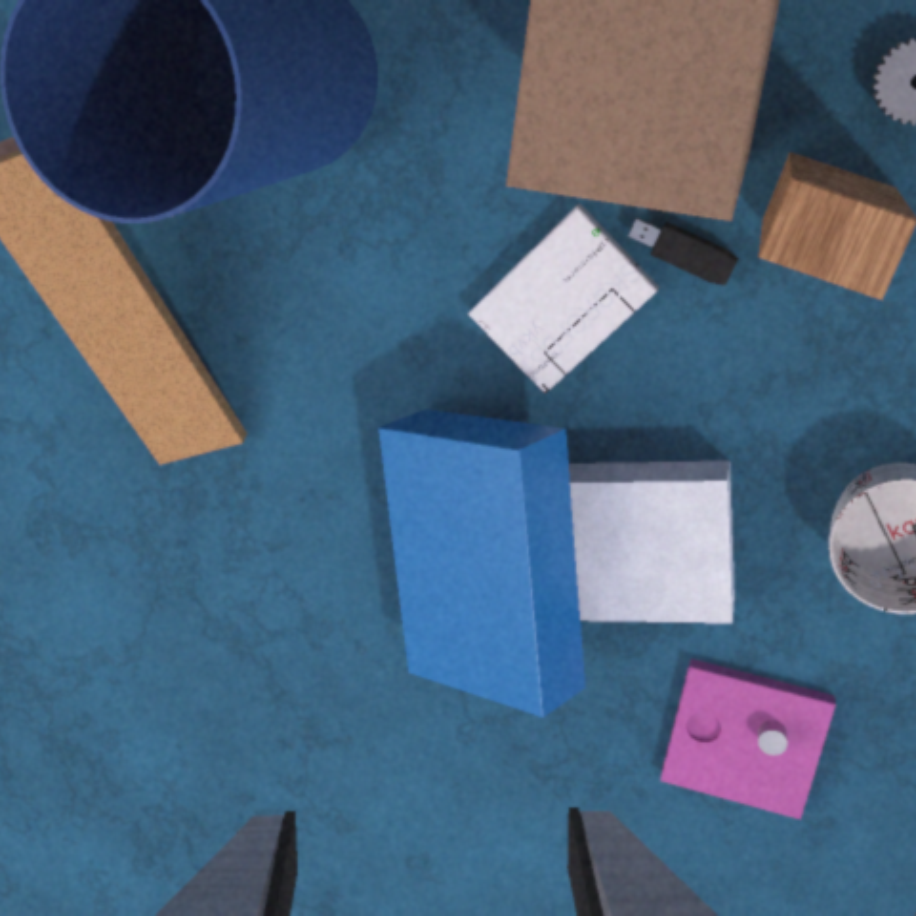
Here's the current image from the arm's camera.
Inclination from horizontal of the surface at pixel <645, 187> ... 0 deg
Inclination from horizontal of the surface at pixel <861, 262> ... 0 deg
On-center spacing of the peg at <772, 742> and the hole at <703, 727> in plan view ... 1.3 inches
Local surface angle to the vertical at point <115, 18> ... 0 deg
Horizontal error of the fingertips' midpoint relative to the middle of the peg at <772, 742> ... 9.8 inches
